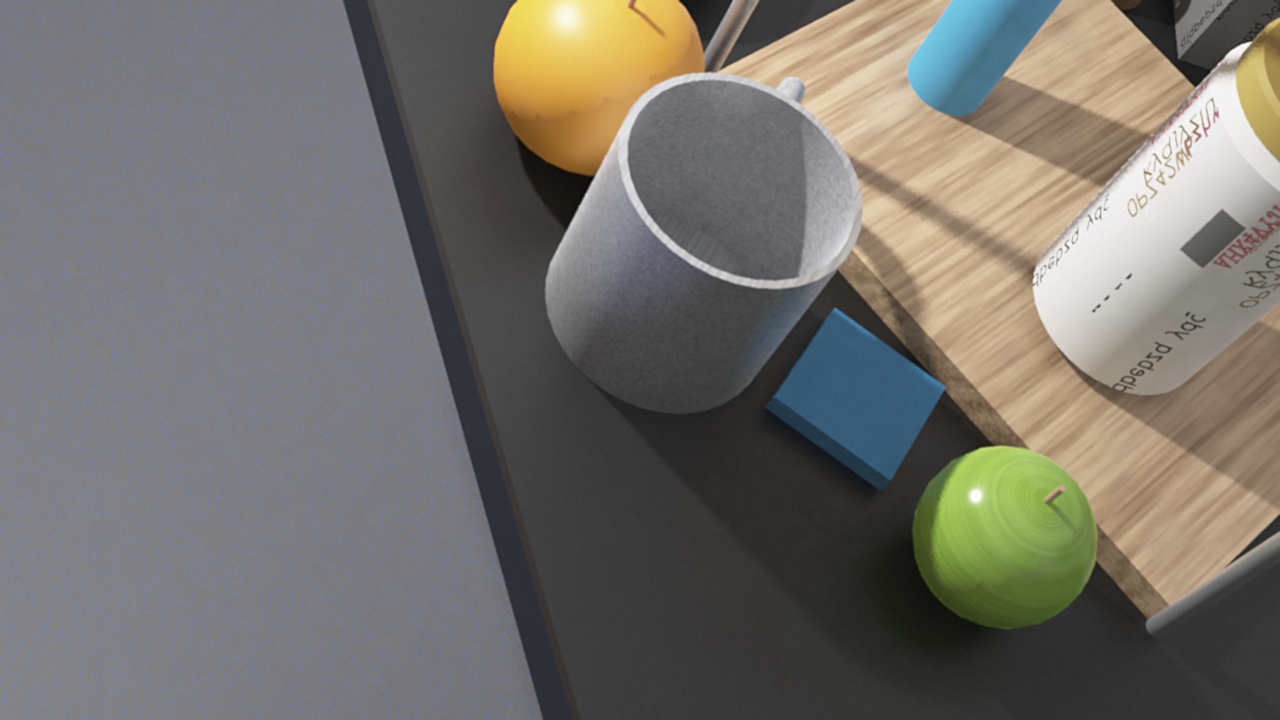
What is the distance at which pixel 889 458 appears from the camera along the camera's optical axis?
64.3cm

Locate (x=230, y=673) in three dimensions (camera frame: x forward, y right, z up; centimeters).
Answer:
(134.4, -31.7, -24.3)

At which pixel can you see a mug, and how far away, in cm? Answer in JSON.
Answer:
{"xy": [723, 209], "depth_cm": 66.0}

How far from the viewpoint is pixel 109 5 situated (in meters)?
1.623

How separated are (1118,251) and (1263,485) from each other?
0.406 ft

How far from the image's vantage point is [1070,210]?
73.3cm

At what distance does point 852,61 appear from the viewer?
28.93 inches

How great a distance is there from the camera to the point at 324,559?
1.416 m

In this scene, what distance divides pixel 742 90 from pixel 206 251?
1007 millimetres

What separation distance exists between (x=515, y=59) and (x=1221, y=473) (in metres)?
0.320

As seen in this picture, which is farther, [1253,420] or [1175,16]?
[1175,16]

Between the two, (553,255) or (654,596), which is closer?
(654,596)

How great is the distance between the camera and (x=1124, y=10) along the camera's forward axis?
835 millimetres

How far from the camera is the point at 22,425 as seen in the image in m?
1.389

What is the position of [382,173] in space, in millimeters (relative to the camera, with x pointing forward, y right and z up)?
(1629, -242, 175)

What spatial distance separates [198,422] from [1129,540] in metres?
0.961

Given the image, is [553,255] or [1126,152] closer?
[553,255]

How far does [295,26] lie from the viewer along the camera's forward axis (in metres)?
1.682
